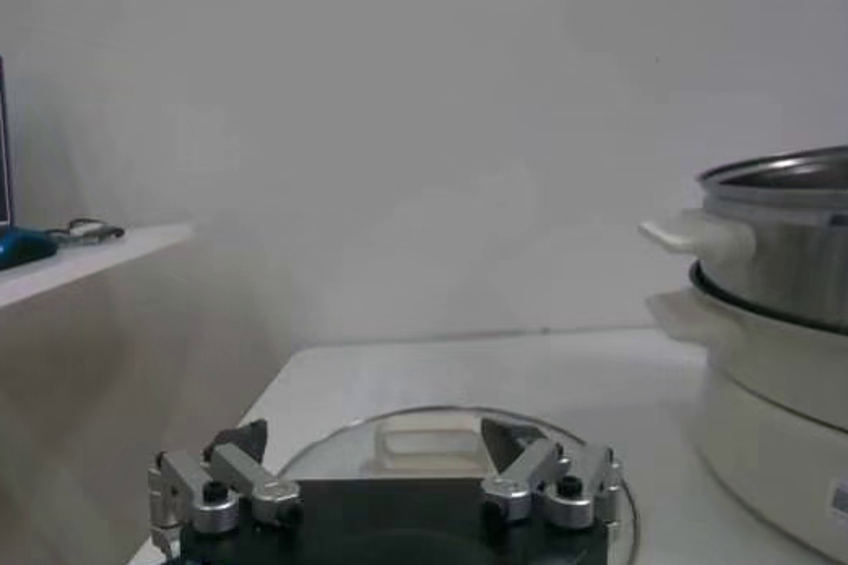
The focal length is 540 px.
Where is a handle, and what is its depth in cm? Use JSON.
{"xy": [702, 236], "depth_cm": 32.3}
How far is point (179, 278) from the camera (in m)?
0.818
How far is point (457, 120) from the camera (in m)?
0.670
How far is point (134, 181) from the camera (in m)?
0.787
